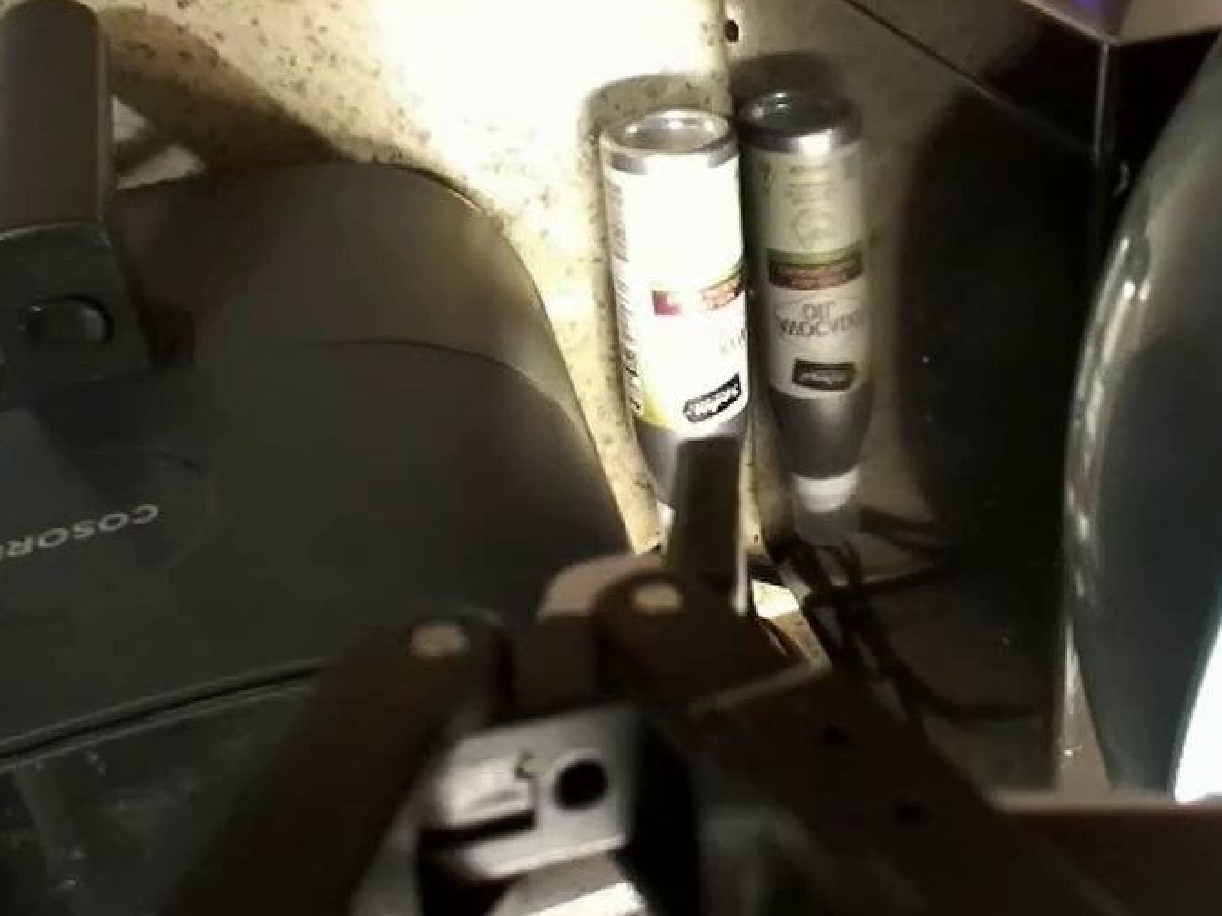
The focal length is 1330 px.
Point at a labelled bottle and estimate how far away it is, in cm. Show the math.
Pixel: (667, 153)
Opposite edges: (618, 313), (745, 302)
Apparent span = √((745 - 618)² + (313 - 302)²) = 127 px
Physical span ≈ 5.1 cm
Depth = focal length × physical span / apparent span = 1330 × 5.1 / 127 = 53.4 cm
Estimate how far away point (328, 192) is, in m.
0.461
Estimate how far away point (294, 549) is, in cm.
29.8
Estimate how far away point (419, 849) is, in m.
0.094
